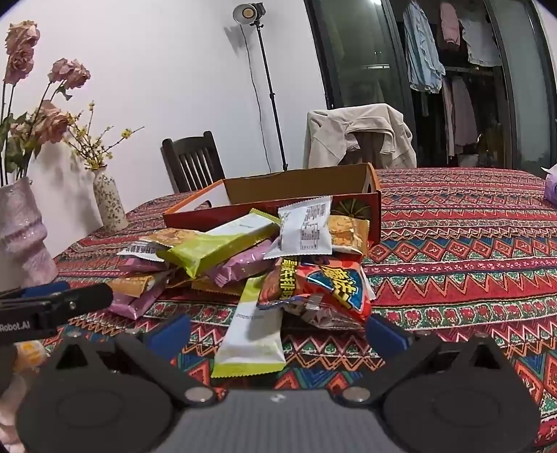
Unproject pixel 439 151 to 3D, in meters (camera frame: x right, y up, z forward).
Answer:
(2.012, 0.984, 2.844)

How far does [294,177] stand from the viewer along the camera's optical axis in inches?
22.20

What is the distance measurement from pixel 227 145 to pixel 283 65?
86.0 centimetres

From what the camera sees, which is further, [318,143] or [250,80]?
[250,80]

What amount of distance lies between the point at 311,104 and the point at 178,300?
1.982 metres

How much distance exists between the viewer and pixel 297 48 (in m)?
1.780

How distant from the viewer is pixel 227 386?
0.565 ft

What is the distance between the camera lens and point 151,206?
895 mm

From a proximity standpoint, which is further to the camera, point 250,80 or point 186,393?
point 250,80

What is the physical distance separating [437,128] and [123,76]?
10.680 ft

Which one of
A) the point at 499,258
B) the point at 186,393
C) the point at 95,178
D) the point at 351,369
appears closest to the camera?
the point at 186,393

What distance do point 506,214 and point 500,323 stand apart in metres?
0.307

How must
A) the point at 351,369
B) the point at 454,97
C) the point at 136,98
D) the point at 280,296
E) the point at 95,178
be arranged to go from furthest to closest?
the point at 454,97
the point at 136,98
the point at 95,178
the point at 280,296
the point at 351,369

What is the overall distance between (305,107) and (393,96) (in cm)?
74.7

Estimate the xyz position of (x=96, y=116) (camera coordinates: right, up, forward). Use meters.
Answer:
(-0.631, 0.401, 0.724)

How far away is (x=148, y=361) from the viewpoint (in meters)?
0.062

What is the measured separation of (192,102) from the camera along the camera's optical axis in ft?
4.168

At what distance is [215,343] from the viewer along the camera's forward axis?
22.1 cm

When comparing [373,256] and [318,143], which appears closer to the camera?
[373,256]

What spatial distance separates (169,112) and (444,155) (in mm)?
3135

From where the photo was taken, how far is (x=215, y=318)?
0.839ft

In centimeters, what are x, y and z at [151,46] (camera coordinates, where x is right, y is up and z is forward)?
(-59.1, 87.0, 95.5)

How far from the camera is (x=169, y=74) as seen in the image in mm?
1093
